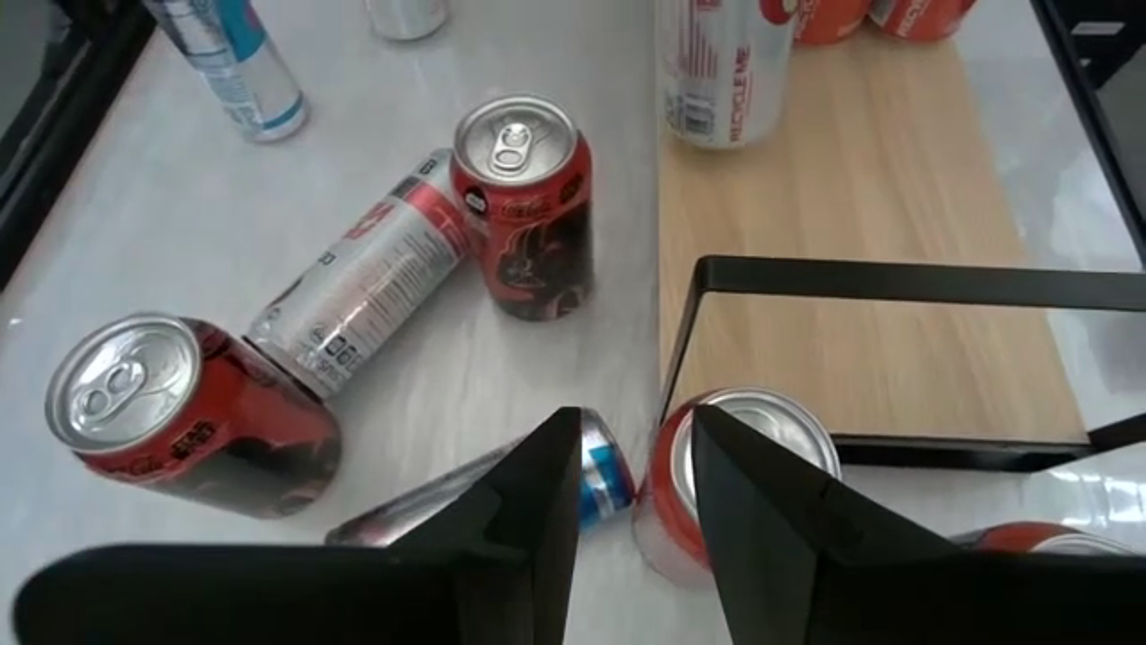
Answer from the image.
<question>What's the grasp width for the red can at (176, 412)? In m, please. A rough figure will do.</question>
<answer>0.07</answer>
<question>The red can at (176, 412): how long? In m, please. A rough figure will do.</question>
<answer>0.12</answer>
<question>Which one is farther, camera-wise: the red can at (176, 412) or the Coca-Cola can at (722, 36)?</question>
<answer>Coca-Cola can</answer>
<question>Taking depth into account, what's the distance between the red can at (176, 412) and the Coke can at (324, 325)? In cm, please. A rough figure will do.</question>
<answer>10</answer>
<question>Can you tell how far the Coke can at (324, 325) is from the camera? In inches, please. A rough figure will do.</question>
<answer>12</answer>
